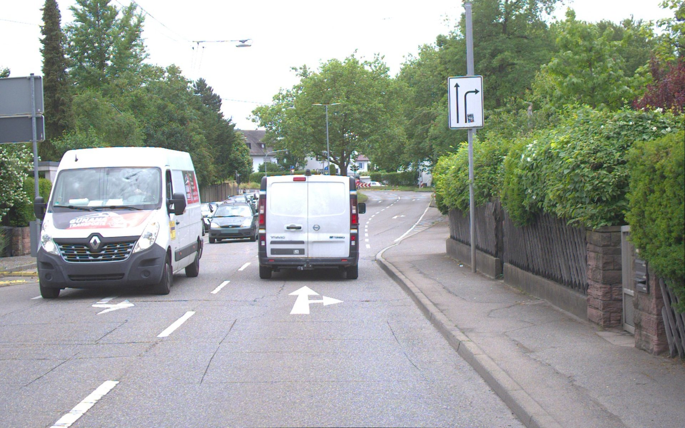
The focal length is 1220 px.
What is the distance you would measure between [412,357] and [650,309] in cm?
229

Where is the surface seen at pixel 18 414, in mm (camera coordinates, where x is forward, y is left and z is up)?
(8366, 2206, -1391)

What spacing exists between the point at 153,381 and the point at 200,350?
210 centimetres

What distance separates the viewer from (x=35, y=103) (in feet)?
84.0

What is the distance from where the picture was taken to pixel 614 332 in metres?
12.0

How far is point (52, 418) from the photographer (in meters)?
8.18

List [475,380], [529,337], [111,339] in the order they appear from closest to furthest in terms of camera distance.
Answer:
[475,380] → [529,337] → [111,339]

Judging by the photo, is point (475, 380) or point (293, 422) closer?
point (293, 422)

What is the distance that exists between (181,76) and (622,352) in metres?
64.3

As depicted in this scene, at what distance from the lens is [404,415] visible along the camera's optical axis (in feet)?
27.4

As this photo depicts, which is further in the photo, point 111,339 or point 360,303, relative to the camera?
point 360,303

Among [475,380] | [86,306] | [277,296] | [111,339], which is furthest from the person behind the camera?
[277,296]

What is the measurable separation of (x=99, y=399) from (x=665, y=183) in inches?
179

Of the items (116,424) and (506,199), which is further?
(506,199)

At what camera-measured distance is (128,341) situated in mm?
12687

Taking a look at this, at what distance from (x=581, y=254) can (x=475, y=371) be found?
3652 mm

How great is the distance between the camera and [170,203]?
1991 centimetres

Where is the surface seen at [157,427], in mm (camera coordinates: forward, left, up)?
(7913, 1184, -1397)

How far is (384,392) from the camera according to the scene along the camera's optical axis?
9.34m

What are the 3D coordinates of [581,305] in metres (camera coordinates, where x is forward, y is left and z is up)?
(13.54, -2.67, -1.06)

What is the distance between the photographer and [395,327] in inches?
552

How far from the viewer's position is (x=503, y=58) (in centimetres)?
5821

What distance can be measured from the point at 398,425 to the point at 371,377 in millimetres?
2119
